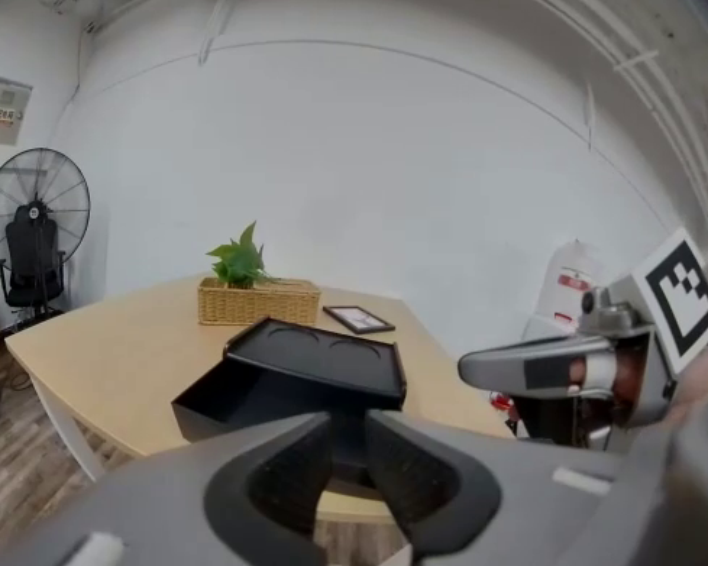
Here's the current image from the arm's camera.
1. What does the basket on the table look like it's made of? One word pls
Wicker
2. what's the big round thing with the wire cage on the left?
A fan
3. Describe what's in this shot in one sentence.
A gripper is held over a light wood table with a black box, a woven basket with a green plant and a picture frame, with a fan and a black chair off to the left.
4. Can you estimate how far the spot located at x=203, y=397 is from point x=146, y=248 (meters)? Tell me briefly.
Estimated: 1.442 m.
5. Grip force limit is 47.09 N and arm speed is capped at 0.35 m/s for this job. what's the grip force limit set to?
The grip force limit is 47.09 N.
6. Depth estimate for point x=346, y=164, please. Measure in meters. Tell me briefly.
About 1.018 m from the camera.
7. Which is the far one, point x=462, y=388 or point x=335, y=226? Answer in a sentence.
That would be point x=335, y=226.
8. Give me the range from the camera to the spot located at x=203, y=397. Measure in meters. Tell me briefly.
0.194 m.
